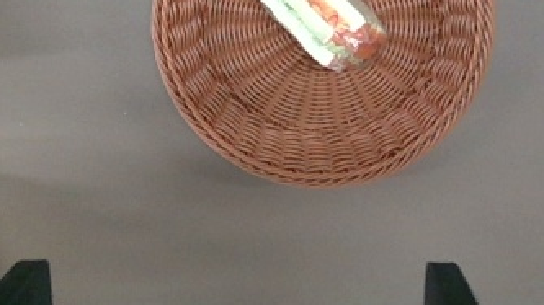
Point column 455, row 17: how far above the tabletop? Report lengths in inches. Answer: 1.2 inches
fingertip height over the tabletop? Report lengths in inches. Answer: 17.6 inches
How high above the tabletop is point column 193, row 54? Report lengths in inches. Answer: 1.1 inches
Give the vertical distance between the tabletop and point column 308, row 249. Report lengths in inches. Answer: 0.0 inches
